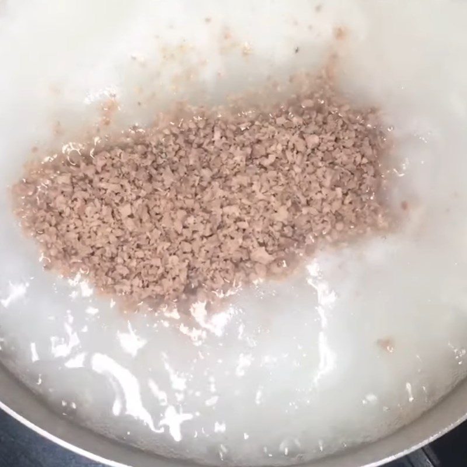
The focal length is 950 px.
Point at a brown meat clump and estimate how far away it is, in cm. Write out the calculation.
Pixel: (206, 198)
Endpoints: (28, 233), (379, 163)
Apparent span = sqrt((379 - 28)**2 + (233 - 163)**2) = 358 px
Actual span ~ 16.0 cm
Distance from the camera = focal length * actual span / apparent span = 950 * 16.0 / 358 = 42.5 cm
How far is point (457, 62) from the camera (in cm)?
43.5
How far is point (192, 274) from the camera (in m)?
0.428
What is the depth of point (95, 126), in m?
0.438
